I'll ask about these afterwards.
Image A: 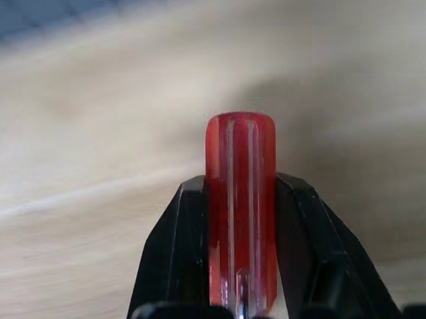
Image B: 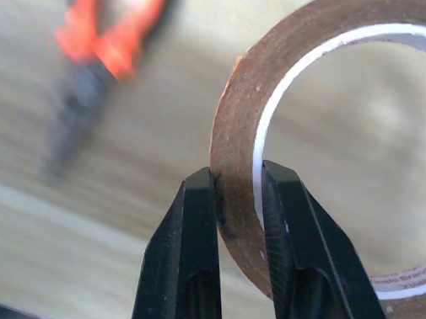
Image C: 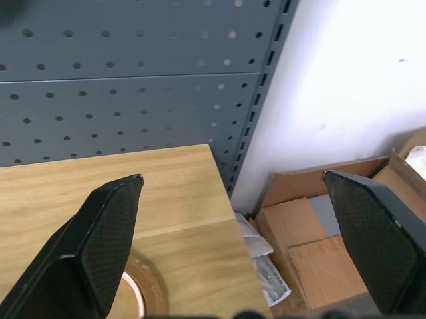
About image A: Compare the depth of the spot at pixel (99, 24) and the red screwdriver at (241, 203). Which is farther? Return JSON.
{"value": "spot at pixel (99, 24)"}

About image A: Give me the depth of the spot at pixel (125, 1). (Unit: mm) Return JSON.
{"value_mm": 166}

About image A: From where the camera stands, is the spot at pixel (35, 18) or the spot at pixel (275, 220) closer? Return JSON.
{"value": "spot at pixel (275, 220)"}

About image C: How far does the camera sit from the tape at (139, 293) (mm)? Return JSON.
{"value_mm": 200}

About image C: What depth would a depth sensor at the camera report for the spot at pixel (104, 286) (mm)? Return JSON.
{"value_mm": 69}

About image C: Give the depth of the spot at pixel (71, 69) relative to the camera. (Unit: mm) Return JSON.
{"value_mm": 203}

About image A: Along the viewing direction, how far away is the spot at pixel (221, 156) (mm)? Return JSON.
{"value_mm": 95}

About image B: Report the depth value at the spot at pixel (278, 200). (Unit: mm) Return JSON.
{"value_mm": 81}

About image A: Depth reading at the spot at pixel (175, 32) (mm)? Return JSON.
{"value_mm": 165}

